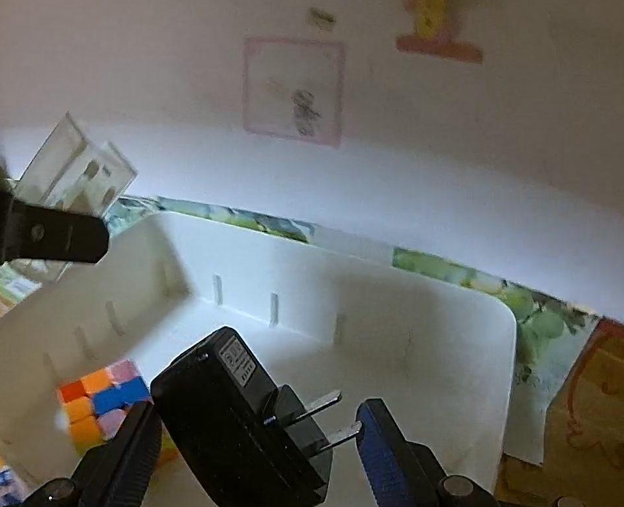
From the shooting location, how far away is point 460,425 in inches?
10.18

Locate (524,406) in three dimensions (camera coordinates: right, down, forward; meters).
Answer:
(0.171, 0.113, 0.270)

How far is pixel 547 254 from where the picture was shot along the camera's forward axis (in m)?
0.23

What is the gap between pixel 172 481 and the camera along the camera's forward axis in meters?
0.22

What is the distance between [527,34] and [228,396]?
0.755ft

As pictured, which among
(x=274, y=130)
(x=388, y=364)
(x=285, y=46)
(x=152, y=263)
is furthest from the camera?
(x=152, y=263)

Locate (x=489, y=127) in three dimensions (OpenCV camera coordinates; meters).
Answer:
(0.105, -0.075, 0.214)

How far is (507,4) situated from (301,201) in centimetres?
19.7

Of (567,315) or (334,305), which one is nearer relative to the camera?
(567,315)

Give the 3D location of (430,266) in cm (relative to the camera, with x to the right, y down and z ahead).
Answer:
(8.2, 0.8, 27.0)

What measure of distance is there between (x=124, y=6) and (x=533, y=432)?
468 mm

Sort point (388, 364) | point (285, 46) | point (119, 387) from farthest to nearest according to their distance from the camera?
point (388, 364), point (285, 46), point (119, 387)

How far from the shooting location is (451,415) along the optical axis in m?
0.27

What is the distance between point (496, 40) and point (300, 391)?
271 millimetres

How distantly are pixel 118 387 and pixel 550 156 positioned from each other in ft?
0.96

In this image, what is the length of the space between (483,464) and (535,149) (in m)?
0.17

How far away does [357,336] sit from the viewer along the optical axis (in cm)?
31.6

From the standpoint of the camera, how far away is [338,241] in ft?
0.96

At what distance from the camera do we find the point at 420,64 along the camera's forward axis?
0.704ft

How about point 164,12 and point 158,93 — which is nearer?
point 164,12

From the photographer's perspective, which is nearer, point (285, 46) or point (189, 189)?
point (285, 46)

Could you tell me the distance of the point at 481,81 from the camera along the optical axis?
0.20 meters

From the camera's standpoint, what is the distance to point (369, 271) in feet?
0.94
